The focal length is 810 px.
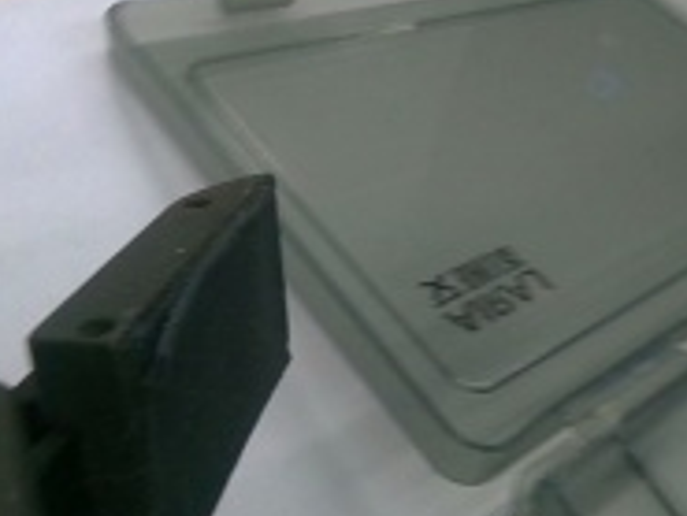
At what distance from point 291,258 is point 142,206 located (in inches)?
1.26

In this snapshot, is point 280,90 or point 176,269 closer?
point 176,269

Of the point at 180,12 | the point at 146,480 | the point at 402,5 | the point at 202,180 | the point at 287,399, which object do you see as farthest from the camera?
the point at 402,5

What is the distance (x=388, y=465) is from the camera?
0.508 ft

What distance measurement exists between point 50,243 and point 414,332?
0.237ft

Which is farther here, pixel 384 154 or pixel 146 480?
pixel 384 154

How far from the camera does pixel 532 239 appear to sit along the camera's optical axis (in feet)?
0.64

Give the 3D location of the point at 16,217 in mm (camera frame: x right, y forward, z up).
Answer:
(-61, 169, 8)

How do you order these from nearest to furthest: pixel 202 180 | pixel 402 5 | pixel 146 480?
pixel 146 480
pixel 202 180
pixel 402 5

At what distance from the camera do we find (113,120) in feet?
0.62

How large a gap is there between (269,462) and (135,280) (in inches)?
3.30

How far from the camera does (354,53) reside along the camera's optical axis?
0.22 meters

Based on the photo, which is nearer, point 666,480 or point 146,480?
point 146,480

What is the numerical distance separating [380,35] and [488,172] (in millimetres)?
54

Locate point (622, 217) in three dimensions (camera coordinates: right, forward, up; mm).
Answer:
(75, 209, 11)

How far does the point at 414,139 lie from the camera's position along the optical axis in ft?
0.68

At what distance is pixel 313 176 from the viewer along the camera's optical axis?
0.19 m

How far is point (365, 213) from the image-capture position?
0.19 m

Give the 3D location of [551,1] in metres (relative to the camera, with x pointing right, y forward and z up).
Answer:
(0.071, 0.264, 0.088)

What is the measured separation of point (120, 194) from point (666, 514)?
0.427 ft

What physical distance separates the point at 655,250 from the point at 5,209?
15.0cm

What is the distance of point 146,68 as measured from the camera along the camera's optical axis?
196mm

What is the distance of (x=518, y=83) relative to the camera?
0.23 meters
